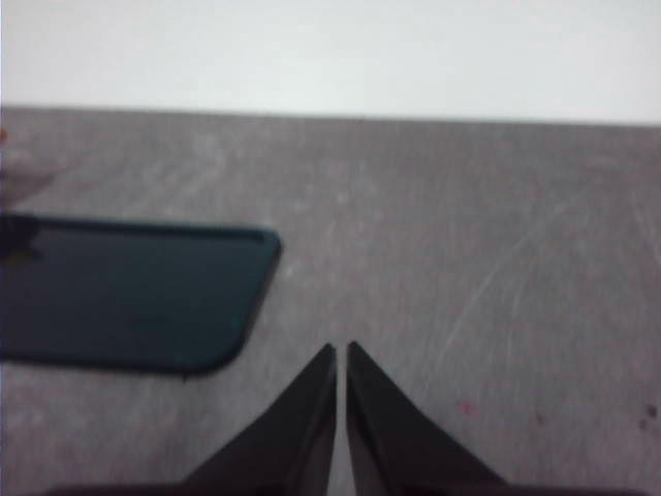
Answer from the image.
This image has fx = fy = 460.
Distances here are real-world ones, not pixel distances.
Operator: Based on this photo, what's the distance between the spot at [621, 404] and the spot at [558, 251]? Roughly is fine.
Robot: approx 158 mm
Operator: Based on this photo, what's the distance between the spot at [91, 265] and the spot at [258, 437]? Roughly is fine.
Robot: approx 335 mm
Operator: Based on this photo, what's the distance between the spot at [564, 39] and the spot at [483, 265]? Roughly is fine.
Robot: approx 431 mm
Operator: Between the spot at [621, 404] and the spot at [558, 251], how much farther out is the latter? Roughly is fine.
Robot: Looks like 132 mm.
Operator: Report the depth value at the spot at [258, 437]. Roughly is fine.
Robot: Around 78 mm.
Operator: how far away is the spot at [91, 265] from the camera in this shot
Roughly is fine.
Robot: Approximately 362 mm.
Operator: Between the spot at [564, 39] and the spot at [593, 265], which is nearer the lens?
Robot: It looks like the spot at [593, 265] is nearer.
